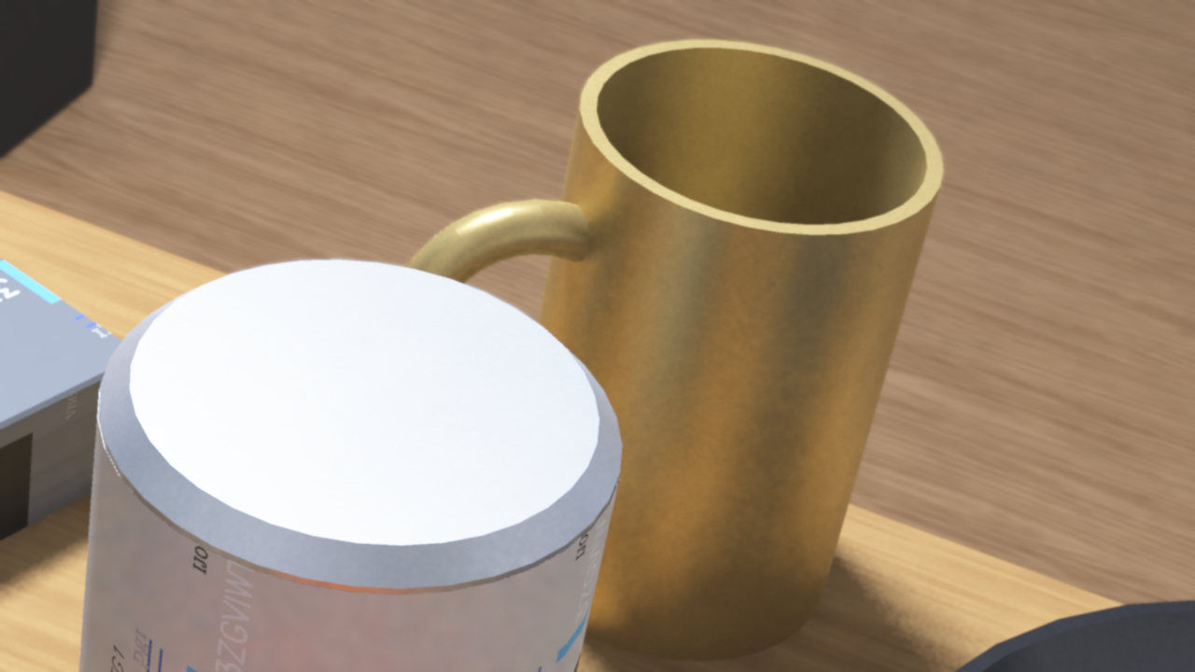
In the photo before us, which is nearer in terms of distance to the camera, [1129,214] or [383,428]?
[383,428]

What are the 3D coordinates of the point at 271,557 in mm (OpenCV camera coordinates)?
(-42, 29, 335)

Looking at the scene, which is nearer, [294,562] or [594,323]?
[294,562]

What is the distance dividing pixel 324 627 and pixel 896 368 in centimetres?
178.8

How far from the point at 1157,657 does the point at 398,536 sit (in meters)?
0.19

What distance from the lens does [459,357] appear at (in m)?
0.37

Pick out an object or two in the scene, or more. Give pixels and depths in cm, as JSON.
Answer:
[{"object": "mug", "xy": [724, 321], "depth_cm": 44.9}]

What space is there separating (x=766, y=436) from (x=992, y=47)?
86.55 inches

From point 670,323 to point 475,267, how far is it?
0.04 m

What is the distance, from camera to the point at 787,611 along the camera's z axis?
49.8cm

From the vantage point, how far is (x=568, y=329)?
47.1cm

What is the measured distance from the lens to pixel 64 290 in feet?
1.83

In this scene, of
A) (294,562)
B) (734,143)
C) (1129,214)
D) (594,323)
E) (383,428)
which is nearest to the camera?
(294,562)

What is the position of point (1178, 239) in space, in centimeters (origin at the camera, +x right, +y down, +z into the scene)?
(53.1, -8.8, 235.4)

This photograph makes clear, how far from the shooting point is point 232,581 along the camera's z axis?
338mm

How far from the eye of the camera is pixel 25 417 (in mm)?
476

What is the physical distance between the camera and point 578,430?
36.3cm

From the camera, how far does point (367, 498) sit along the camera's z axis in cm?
34.3
